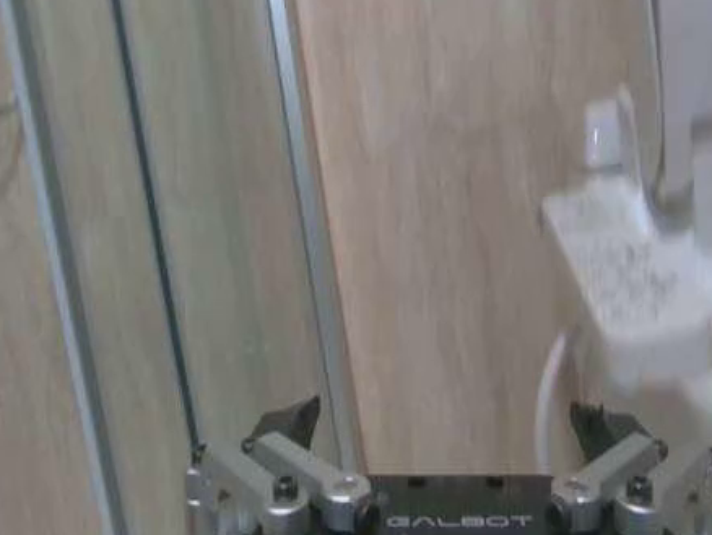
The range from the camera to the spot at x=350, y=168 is 79.7 cm.
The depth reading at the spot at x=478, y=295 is 76.5 cm.
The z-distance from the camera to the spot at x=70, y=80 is 87.6 cm.
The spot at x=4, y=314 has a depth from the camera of 91.4 cm.
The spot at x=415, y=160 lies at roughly 77.6 cm from the camera.
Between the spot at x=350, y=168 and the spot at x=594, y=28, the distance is 38.6 cm.
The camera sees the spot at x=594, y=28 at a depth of 70.8 cm.
